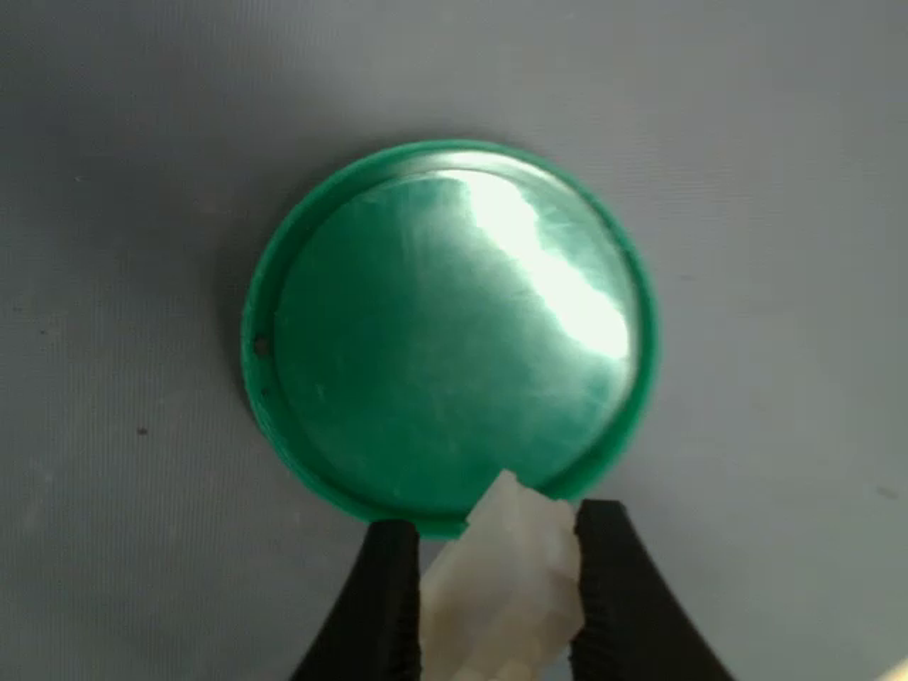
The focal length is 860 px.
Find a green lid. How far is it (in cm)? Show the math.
Pixel: (449, 325)
Edges: (250, 397), (642, 271)
Apparent size = √((642 - 250)² + (397 - 271)²) = 412 px
Physical size ≈ 8.8 cm
Distance = focal length × physical size / apparent size = 860 × 8.8 / 412 = 18.4 cm
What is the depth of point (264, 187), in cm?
17.9
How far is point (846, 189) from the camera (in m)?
0.192
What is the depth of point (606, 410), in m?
0.192
